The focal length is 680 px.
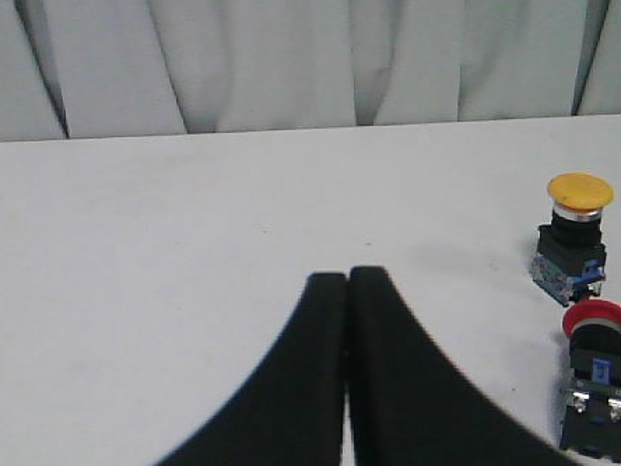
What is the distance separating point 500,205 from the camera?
0.526 metres

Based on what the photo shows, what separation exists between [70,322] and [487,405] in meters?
0.394

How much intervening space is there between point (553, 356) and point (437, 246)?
12.2 cm

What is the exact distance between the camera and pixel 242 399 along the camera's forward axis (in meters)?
0.083

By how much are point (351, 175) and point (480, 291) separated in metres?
0.178

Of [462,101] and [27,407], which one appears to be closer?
[27,407]

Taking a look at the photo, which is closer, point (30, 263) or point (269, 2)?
point (30, 263)

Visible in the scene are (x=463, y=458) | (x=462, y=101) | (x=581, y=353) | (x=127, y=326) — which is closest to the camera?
(x=463, y=458)

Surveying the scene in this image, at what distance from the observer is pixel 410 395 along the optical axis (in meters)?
0.080

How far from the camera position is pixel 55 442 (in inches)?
14.05

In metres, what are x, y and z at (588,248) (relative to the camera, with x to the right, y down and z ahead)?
(0.165, 0.009, 0.401)

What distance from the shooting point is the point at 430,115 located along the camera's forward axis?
2.139ft

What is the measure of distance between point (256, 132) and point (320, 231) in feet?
0.623

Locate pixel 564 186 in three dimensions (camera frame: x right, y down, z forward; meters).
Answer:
(0.151, -0.027, 0.398)

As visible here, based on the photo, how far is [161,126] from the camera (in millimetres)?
651

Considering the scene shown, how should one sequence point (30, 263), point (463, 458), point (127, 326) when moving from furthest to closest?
point (30, 263), point (127, 326), point (463, 458)

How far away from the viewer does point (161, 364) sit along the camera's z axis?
39.8 cm

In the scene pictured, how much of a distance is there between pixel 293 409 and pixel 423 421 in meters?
0.015

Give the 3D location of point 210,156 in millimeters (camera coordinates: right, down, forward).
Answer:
(-89, -69, 618)

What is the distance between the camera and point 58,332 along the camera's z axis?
0.428m

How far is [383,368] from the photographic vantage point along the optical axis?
0.088 meters

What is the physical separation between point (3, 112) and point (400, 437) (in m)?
0.649

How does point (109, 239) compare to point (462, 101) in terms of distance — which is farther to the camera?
point (462, 101)
